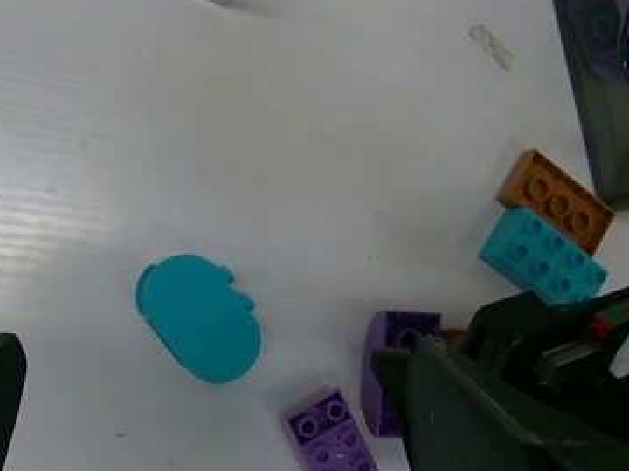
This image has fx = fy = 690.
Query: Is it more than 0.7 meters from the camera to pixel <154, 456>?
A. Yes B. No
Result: B.
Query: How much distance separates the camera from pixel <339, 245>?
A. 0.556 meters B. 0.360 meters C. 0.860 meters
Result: B.
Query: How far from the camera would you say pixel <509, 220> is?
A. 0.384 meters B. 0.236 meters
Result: A.
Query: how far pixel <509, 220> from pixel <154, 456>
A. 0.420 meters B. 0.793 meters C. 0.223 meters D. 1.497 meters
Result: C.
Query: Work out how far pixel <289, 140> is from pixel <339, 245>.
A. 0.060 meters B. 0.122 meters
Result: A.
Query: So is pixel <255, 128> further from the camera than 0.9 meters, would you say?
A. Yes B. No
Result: B.
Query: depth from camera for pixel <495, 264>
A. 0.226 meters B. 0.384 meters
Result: B.
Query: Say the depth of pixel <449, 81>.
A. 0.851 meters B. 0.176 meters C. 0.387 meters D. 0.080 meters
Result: C.
